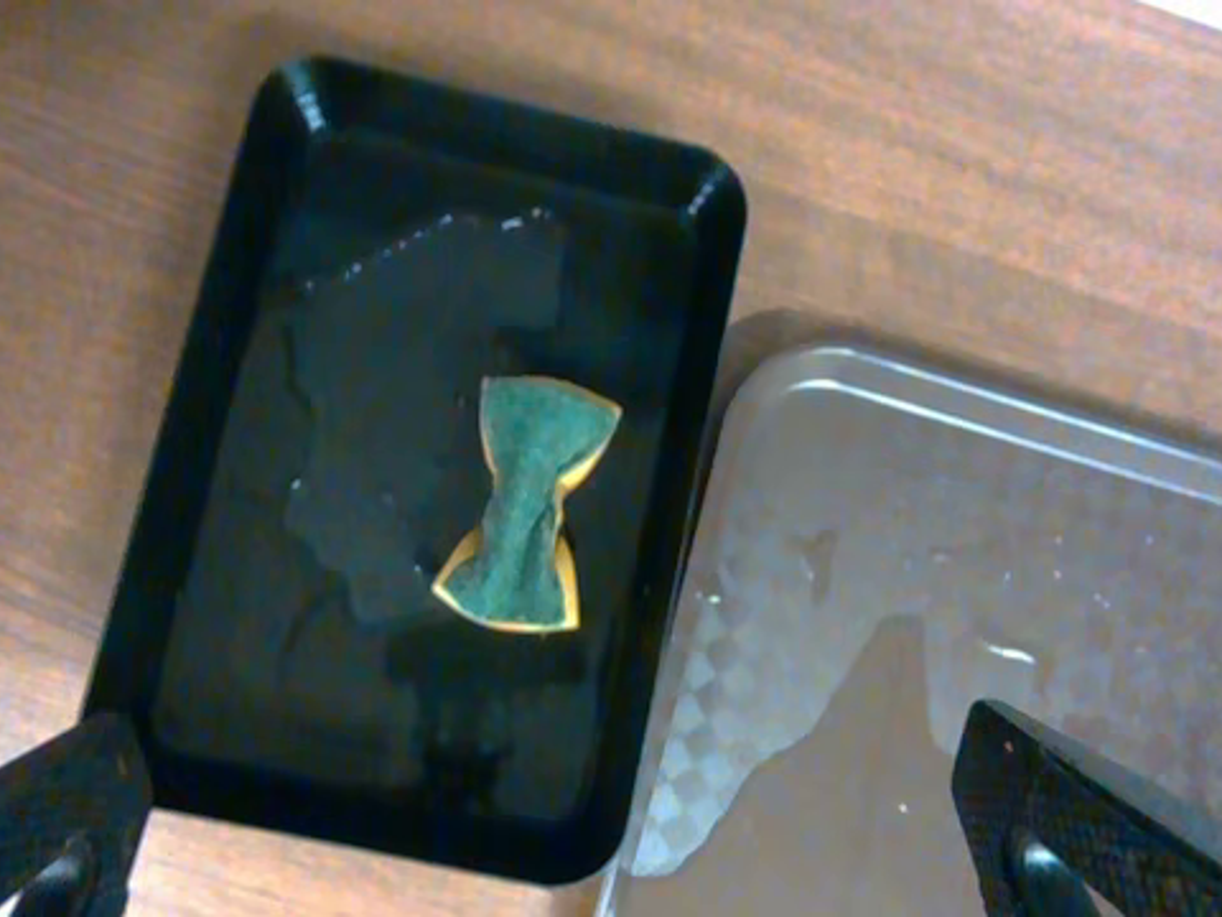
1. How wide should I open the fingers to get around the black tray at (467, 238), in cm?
19.5 centimeters
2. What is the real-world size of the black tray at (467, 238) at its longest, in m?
0.284 meters
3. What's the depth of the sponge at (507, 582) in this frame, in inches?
11.8 inches
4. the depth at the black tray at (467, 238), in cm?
34.4 centimeters
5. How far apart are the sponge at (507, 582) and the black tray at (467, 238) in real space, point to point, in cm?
14.4 centimeters
